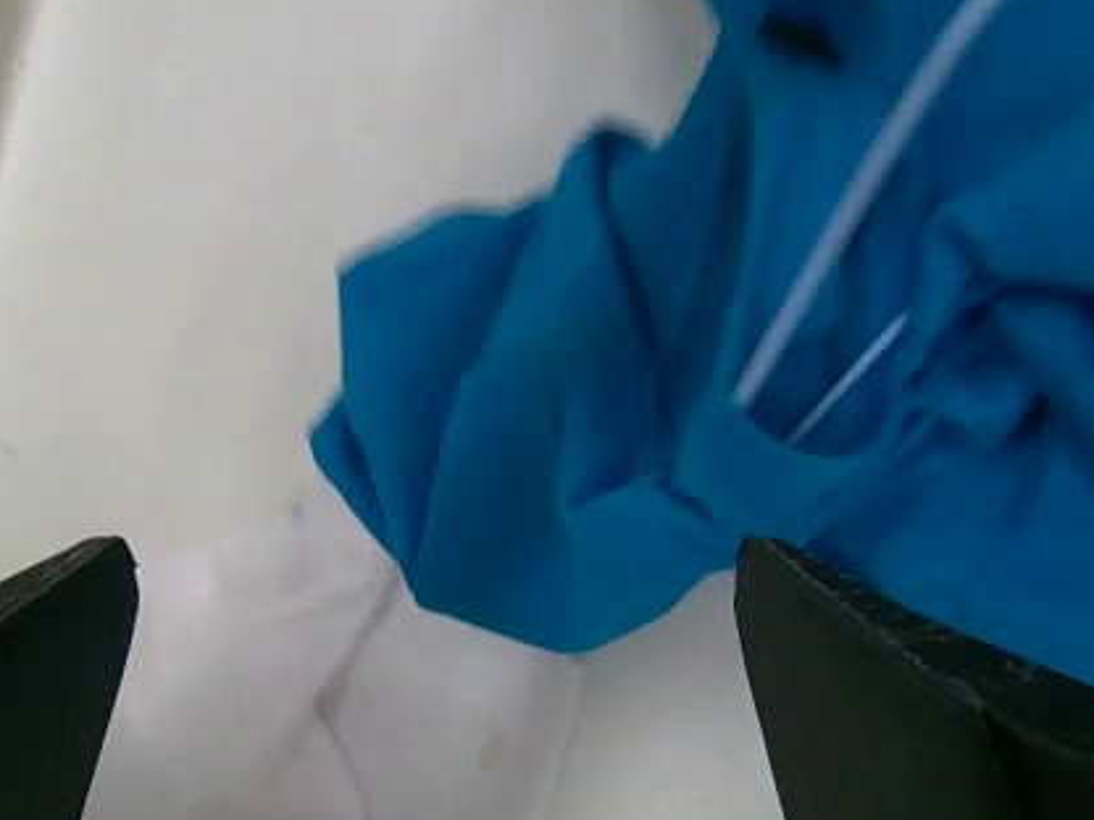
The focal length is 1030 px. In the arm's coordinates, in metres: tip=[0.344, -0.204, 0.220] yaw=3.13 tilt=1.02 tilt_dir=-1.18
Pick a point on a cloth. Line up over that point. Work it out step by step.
Cloth: pixel (1058, 474)
Spot straight below the gripper: (703, 519)
Error right in the image ≈ 0.075 m
Error up in the image ≈ 0.011 m
Image right, in the arm's axes = (cos(yaw), sin(yaw)) = (cos(3.13), sin(3.13)) = (-1.000, 0.012)
Image up, in the arm's axes = (-sin(yaw), cos(yaw)) = (-0.012, -1.000)
Move = error right · image right + error up · image up = 0.075 · (-1.000, 0.012) + 0.011 · (-0.012, -1.000) = (-0.075, -0.010) m
Target = tip + move = (0.344, -0.204) + (-0.075, -0.010) = (0.269, -0.214) m
Length of the move = √((-0.075)² + (-0.010)²) = 0.076 m
Lined up to begin with (within 0.02 m)? 0.076 ≥ 0.02, so no
